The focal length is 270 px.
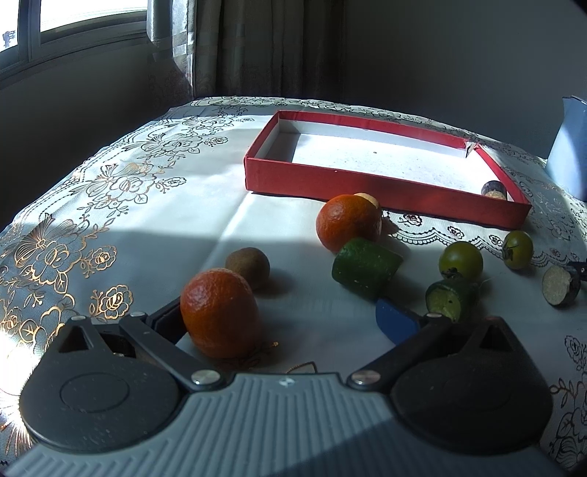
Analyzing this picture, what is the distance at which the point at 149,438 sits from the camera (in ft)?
0.120

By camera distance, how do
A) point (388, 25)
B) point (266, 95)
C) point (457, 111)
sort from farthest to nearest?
point (457, 111) > point (388, 25) > point (266, 95)

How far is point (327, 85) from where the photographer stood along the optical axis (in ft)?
3.847

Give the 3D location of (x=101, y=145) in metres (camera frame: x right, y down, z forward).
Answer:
(-0.530, -0.249, 0.625)

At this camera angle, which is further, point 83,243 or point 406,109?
point 406,109

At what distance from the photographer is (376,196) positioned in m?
0.235

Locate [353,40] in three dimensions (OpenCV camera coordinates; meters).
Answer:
(0.325, -0.929, 1.054)

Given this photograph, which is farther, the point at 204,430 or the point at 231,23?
the point at 231,23

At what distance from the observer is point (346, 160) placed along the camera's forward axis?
1.042 ft

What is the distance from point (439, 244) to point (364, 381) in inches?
7.48

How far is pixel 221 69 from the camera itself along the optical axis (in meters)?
0.655

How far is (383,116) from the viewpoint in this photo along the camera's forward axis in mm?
534

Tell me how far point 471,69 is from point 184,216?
1.395 metres

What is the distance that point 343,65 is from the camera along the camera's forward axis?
1.148 meters

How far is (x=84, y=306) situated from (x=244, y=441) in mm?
162

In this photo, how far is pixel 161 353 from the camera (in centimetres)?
7.1

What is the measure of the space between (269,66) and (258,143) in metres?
0.682

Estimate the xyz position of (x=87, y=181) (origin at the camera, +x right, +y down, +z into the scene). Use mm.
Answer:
(-255, -65, 278)

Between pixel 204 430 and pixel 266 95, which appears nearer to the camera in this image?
pixel 204 430

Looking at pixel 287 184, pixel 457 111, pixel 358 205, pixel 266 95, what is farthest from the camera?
pixel 457 111

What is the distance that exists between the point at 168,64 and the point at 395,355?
80.8cm

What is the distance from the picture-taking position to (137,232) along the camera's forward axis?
20.4 centimetres

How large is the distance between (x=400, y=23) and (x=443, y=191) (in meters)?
1.239
